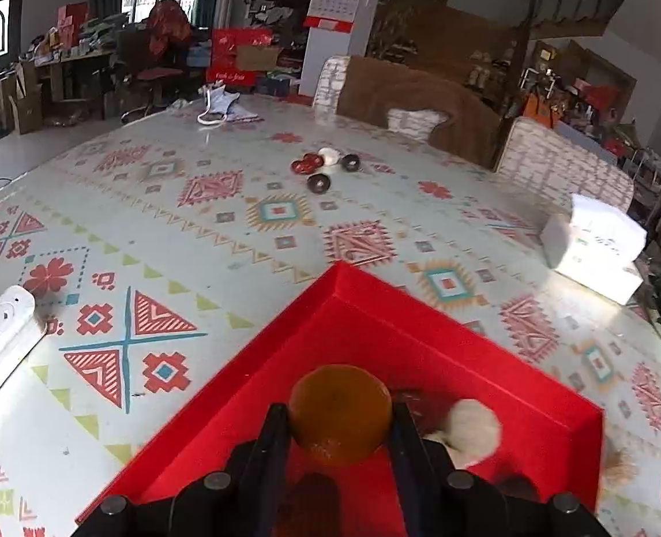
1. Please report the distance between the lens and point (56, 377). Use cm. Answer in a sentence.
The distance from the camera to point (56, 377) is 17.2 cm.
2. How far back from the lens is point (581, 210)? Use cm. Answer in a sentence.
Looking through the camera, point (581, 210) is about 35.3 cm away.
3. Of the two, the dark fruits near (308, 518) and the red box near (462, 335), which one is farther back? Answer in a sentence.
Checking the dark fruits near (308, 518) against the red box near (462, 335), the farther from the camera turns out to be the red box.
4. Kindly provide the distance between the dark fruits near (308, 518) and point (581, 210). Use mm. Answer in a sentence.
The dark fruits near (308, 518) and point (581, 210) are 433 mm apart.
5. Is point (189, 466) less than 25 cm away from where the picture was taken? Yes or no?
Yes
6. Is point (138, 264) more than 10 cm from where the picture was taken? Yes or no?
Yes
